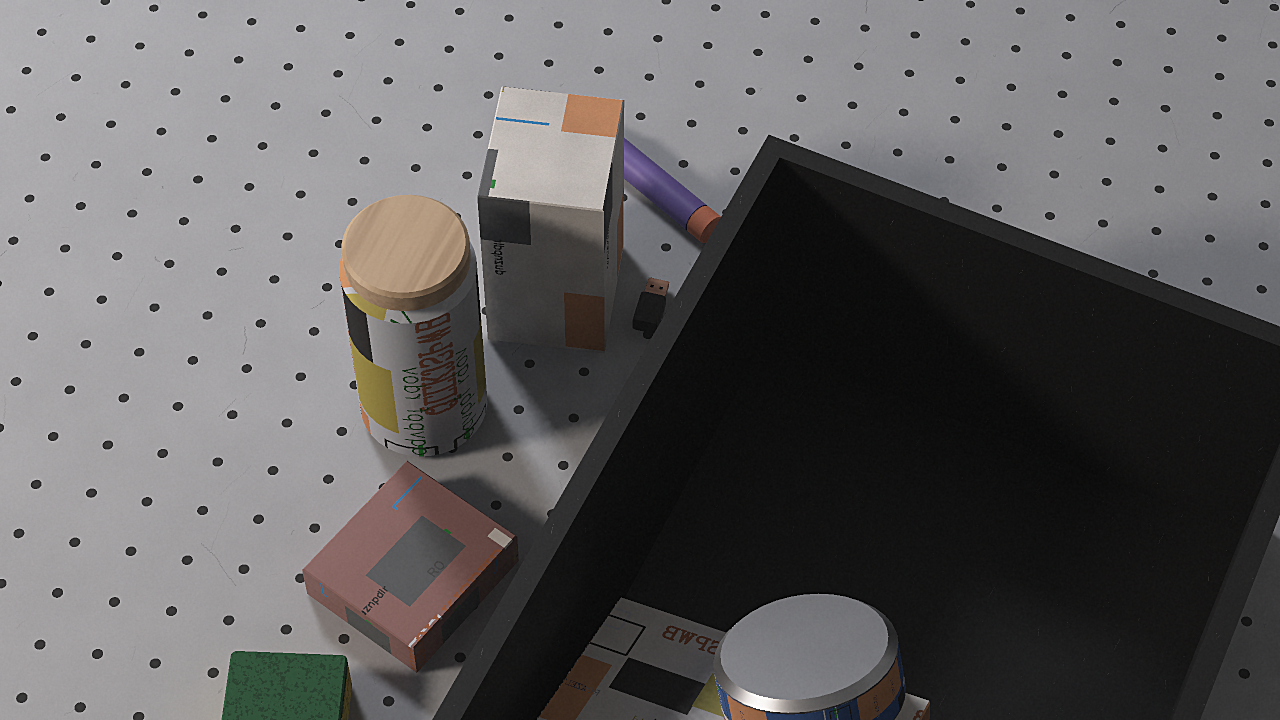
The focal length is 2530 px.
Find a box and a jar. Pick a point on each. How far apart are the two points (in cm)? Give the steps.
Box: at (552, 218), depth: about 130.6 cm
Jar: at (414, 324), depth: about 125.5 cm
Gap in the image plane: about 8.7 cm
Depth gap = 130.6 - 125.5 = 5.1 cm
Distance = sqrt(gap in the image plane^2 + depth gap^2) = sqrt(8.7^2 + 5.1^2) = 10.1 cm
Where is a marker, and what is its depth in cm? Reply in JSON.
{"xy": [668, 194], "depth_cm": 144.4}
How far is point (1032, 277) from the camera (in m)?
1.251
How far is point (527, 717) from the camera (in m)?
1.212
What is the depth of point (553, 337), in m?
1.398
